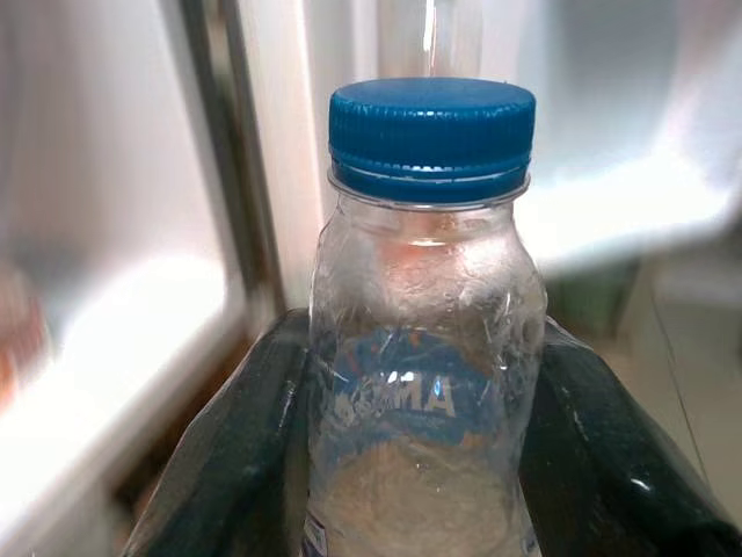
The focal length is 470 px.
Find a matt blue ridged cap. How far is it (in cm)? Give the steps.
Location: (413, 139)
Edges: (329, 140), (531, 140)
Span in pixels = 531 − 329 = 202 px
Actual span ≈ 2.7 cm
Depth = focal length × actual span / span in pixels = 470 × 2.7 / 202 = 6.3 cm
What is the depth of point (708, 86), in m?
0.365
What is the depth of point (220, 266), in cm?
33.1
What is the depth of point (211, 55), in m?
0.250
